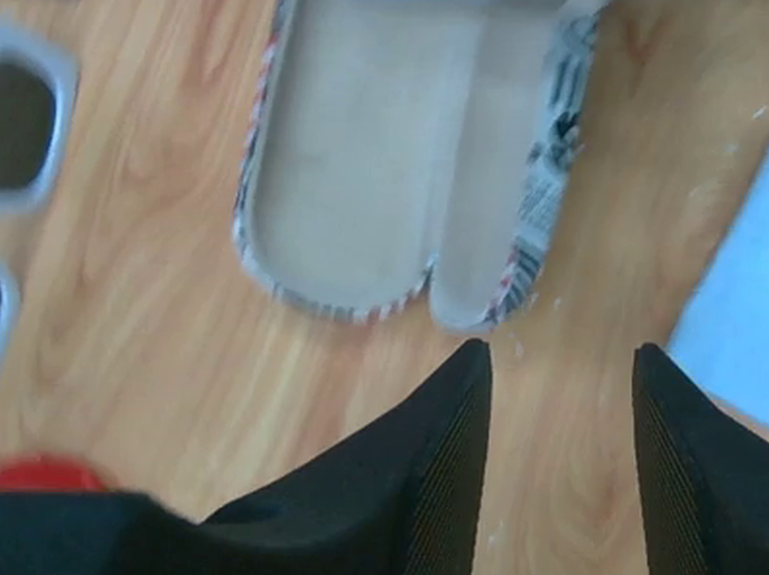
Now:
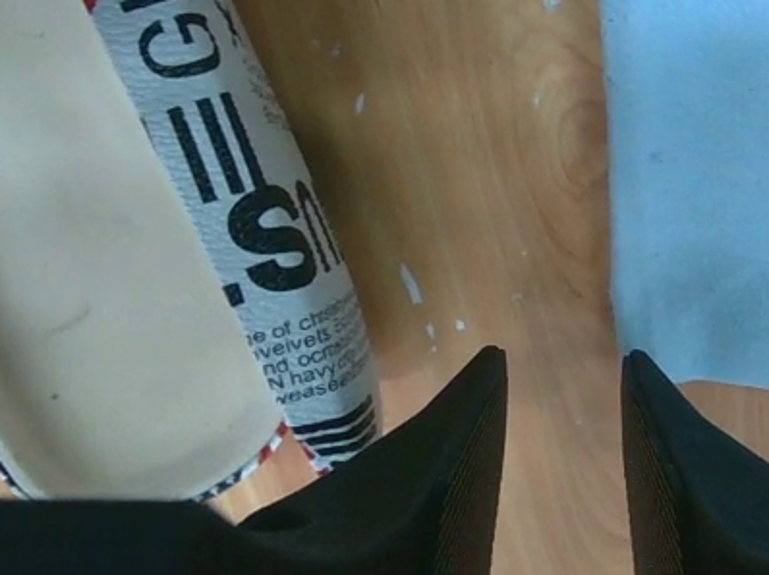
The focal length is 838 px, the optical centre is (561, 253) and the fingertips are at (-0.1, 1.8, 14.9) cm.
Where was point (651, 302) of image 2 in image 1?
[698, 336]
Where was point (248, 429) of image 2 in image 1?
[388, 285]
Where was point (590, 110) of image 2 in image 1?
[722, 210]
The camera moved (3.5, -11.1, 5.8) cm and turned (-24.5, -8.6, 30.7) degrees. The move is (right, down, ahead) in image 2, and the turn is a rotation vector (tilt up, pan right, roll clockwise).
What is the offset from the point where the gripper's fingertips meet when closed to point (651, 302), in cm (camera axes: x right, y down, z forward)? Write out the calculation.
In image 1: (698, 336)
Lens distortion: small
Without the rotation = (698, 336) rotated by (24.5, 8.6, -30.7) degrees = (766, -150)
Disparity in y = -150 - 302 = -452 px
Pixels from centre = -150 - 253 = -403 px
Depth = (focal length · move down - pixels from centre · move ahead) / disparity = (838 · (-11.1) - (-403) · 5.8) / (-452) = (-9301.8 - (-2337.4)) / (-452) = -6964.4 / (-452) = 15.4 cm
Right of the camera = (x - centre x) · depth / focal length = (651 - 561) · 15.4 / 838 = 1.7 cm
Down from the camera = (y - centre y) · depth / focal length = (302 - 253) · 15.4 / 838 = 0.9 cm
Offset = (right, down, depth) - fingertips = (1.7, 0.9, 15.4) - (-0.1, 1.8, 14.9) = (1.8, -0.9, 0.5) cm
Between the fingers? maybe
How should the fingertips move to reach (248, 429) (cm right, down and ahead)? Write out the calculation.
In image 1: (388, 285)
Lens distortion: small
Without the rotation = (388, 285) rotated by (24.5, 8.6, -30.7) degrees = (450, -13)
Disparity in y = -13 - 429 = -442 px
Pixels from centre = -13 - 253 = -266 px
Depth = (focal length · move down - pixels from centre · move ahead) / disparity = (838 · (-11.1) - (-266) · 5.8) / (-442) = (-9301.8 - (-1542.8)) / (-442) = -7759 / (-442) = 17.6 cm
Right of the camera = (x - centre x) · depth / focal length = (248 - 561) · 17.6 / 838 = -6.6 cm
Down from the camera = (y - centre y) · depth / focal length = (429 - 253) · 17.6 / 838 = 3.7 cm
Offset = (right, down, depth) - fingertips = (-6.6, 3.7, 17.6) - (-0.1, 1.8, 14.9) = (-6.5, 1.9, 2.7) cm
Between the fingers? no
